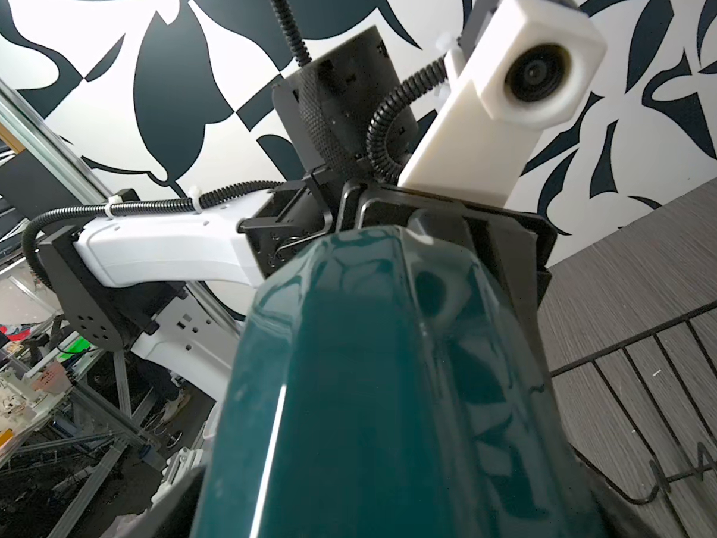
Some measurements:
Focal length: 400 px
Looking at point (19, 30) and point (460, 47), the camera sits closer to point (460, 47).
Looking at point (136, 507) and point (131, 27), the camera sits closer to point (131, 27).
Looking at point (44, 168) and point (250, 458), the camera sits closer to point (250, 458).
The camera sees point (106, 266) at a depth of 15.2 in.
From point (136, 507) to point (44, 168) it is 95.5 in.
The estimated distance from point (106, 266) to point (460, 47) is 14.3 in.
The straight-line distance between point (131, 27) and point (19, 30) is 6.7 in.
